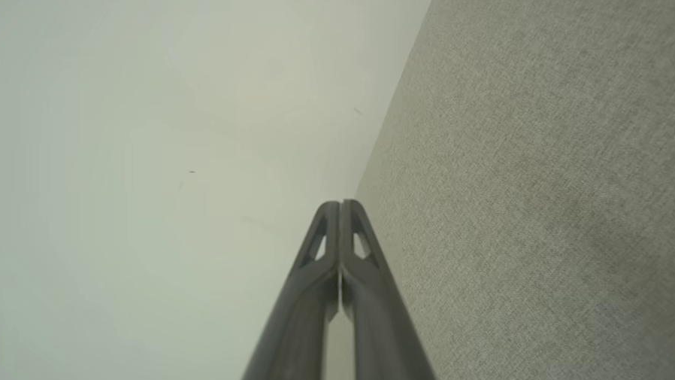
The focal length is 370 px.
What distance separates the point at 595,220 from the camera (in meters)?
0.152

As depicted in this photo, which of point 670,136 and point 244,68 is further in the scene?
point 244,68

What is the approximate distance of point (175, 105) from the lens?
602 mm

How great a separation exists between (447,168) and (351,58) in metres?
0.357

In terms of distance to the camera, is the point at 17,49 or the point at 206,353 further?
the point at 206,353

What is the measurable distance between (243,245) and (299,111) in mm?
293

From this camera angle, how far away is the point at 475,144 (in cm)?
25.1

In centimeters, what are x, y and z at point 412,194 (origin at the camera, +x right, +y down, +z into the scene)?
(6.7, 0.4, 33.2)

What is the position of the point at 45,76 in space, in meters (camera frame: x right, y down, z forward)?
(-0.442, -0.172, 0.565)

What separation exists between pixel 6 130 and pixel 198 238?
33.8 centimetres

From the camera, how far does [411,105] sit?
0.394 m

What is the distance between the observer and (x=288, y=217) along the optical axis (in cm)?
70.4

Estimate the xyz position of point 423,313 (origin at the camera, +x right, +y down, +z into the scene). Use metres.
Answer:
(0.061, 0.089, 0.259)

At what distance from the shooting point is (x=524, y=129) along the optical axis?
0.676 feet

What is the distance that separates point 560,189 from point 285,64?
0.488 metres

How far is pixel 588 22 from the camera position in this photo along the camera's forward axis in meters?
0.180

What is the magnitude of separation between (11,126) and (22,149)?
37mm

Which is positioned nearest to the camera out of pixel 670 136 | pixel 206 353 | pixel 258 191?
pixel 670 136

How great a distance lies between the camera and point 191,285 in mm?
767

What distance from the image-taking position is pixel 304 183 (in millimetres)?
672

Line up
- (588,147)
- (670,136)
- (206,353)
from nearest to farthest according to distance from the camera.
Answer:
(670,136)
(588,147)
(206,353)

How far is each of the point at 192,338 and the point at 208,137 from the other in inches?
18.97

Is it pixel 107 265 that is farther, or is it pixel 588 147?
pixel 107 265
